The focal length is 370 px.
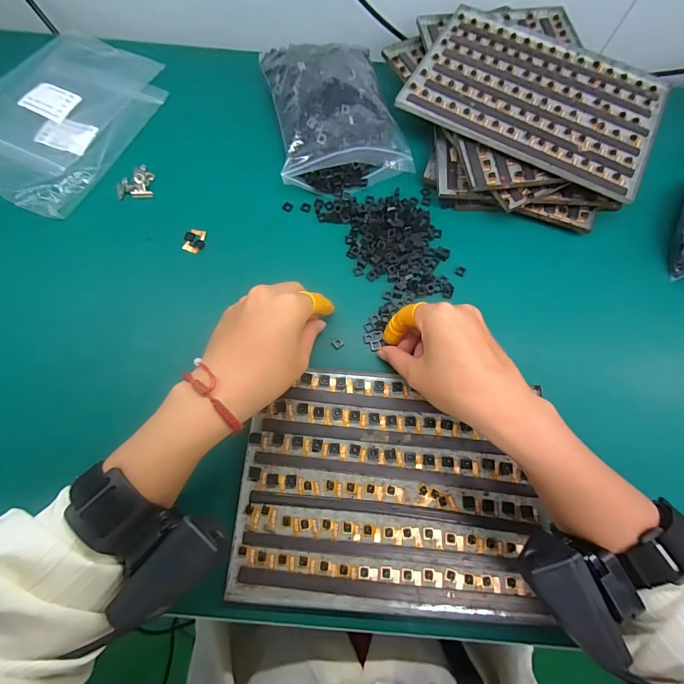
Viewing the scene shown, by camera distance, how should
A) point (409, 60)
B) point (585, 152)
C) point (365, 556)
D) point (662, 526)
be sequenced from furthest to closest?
1. point (409, 60)
2. point (585, 152)
3. point (365, 556)
4. point (662, 526)

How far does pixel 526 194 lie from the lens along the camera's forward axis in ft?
1.211

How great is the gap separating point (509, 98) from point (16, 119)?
542 mm

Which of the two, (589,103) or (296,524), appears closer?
(296,524)

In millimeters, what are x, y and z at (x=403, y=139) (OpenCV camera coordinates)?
(67, -219, 396)

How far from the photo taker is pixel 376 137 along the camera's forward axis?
40.0 cm

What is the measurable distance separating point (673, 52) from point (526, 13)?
46.5cm

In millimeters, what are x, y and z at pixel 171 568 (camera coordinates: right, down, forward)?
(-100, 133, 214)

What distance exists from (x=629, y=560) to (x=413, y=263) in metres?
0.271

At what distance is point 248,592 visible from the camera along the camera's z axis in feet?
0.888

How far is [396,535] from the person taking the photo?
0.287m

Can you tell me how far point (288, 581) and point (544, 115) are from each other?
0.498 metres

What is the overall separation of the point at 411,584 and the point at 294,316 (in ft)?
0.725

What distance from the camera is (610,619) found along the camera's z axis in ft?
0.656

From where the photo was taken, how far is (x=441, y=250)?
0.365m

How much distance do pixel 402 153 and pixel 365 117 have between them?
57 mm

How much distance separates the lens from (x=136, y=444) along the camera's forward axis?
0.752ft

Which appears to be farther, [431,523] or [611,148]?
[611,148]

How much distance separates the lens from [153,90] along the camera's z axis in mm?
427

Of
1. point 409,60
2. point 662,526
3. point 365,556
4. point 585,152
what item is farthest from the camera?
point 409,60

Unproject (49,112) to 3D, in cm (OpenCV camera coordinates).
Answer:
(-32.8, -25.7, 41.0)

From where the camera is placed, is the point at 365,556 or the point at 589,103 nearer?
the point at 365,556

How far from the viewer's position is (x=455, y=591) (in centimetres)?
27.7
